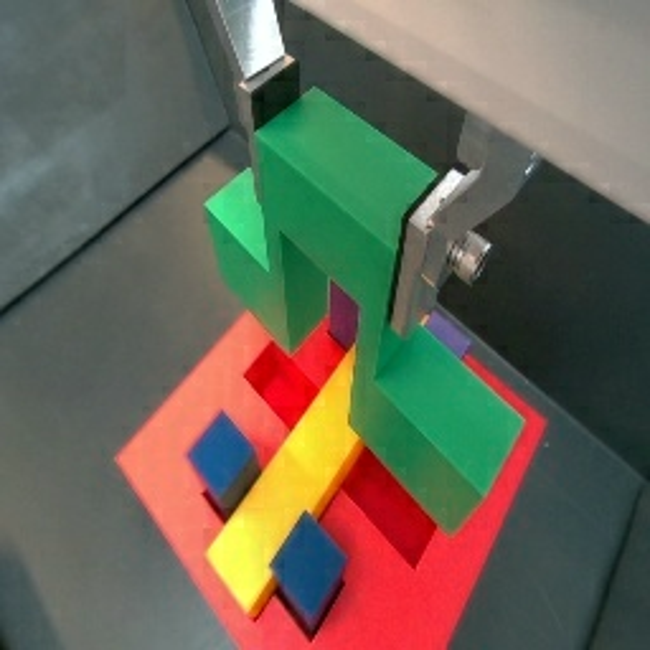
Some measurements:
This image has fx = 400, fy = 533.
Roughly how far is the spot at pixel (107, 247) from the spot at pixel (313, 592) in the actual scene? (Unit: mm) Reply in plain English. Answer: The spot at pixel (313, 592) lies at a distance from the spot at pixel (107, 247) of about 378 mm.
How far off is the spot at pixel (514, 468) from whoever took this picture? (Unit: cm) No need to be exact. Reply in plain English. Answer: The spot at pixel (514, 468) sits 29 cm from the camera.
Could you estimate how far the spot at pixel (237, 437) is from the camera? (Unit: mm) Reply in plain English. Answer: From the lens, the spot at pixel (237, 437) is about 238 mm away.
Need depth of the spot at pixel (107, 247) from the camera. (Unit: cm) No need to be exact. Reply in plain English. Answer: The camera sees the spot at pixel (107, 247) at a depth of 45 cm.
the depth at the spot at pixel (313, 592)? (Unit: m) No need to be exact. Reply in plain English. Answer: The spot at pixel (313, 592) appears at a camera distance of 0.20 m.
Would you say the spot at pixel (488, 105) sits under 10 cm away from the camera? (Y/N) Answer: Y
